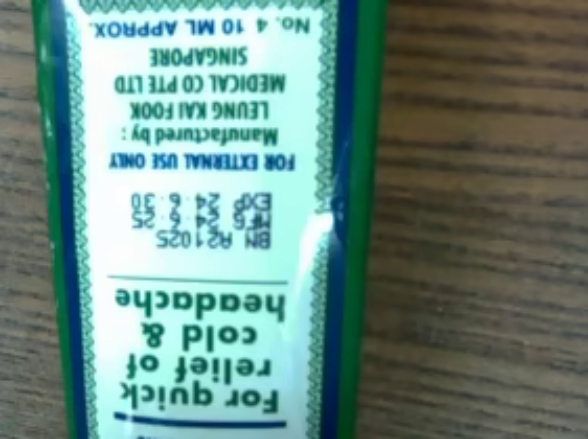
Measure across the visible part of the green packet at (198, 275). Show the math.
Actual size ≈ 2.9 cm
Edge pixels: (55, 269), (362, 282)
Apparent size = √((362 - 55)² + (282 - 269)²) = 307 px
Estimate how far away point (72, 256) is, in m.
0.064
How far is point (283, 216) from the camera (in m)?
0.061
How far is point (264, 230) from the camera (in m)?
0.062
